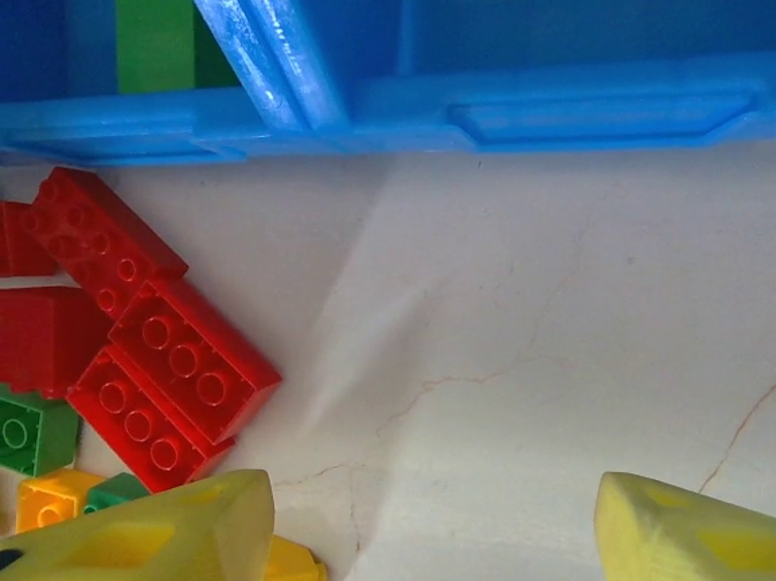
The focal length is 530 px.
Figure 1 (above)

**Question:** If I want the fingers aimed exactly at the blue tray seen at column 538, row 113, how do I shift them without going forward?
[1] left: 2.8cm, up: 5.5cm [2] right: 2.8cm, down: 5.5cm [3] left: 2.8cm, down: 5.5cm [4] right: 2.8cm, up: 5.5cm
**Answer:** [4]

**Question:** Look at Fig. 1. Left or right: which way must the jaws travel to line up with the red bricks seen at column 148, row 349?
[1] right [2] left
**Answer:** [2]

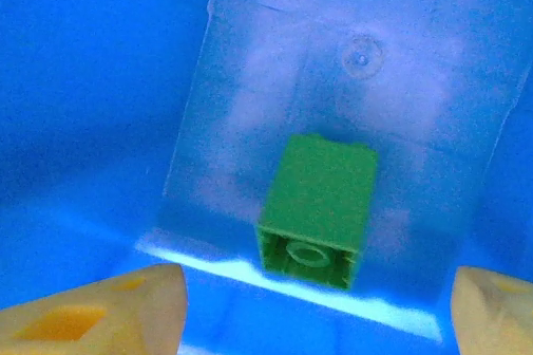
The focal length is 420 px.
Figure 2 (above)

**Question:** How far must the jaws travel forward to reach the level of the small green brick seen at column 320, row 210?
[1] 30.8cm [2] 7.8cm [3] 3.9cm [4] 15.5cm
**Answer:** [3]

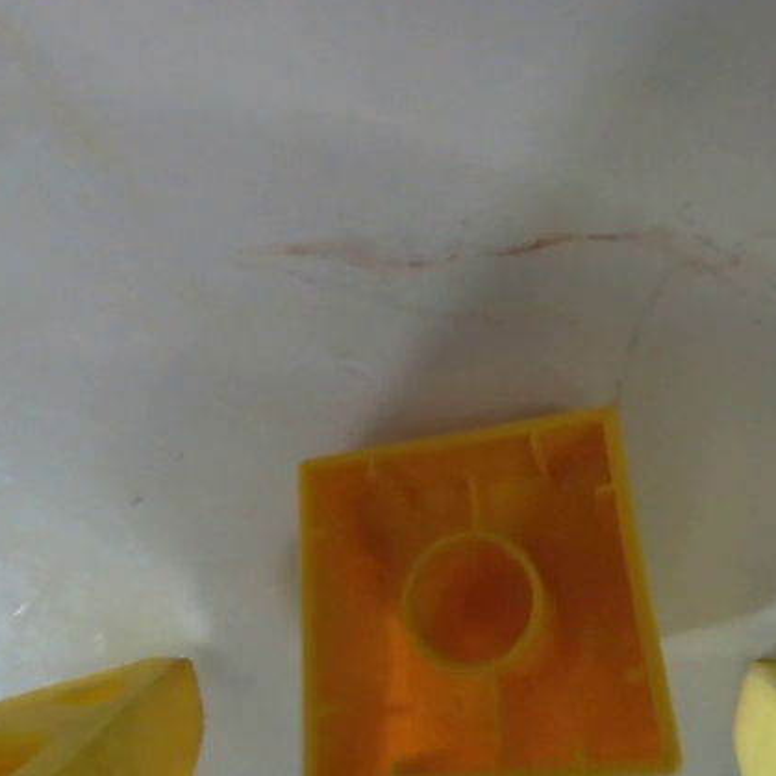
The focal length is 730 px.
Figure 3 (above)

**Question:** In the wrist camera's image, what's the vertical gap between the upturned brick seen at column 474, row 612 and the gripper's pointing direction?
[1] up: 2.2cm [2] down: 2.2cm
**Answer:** [1]

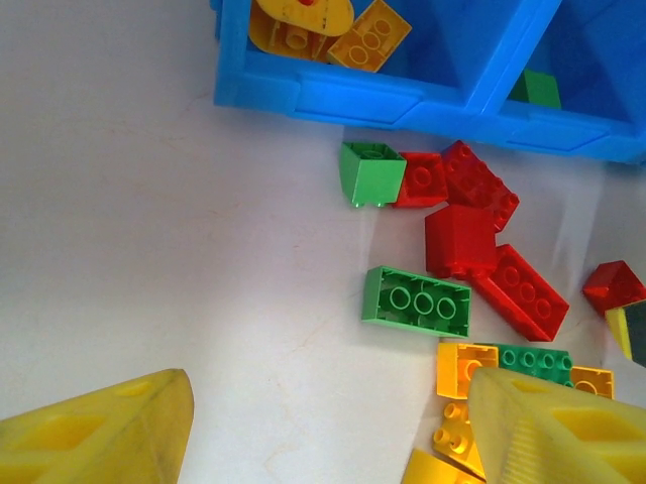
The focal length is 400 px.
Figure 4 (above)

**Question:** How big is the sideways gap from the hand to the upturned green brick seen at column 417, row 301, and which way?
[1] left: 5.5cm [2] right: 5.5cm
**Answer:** [2]

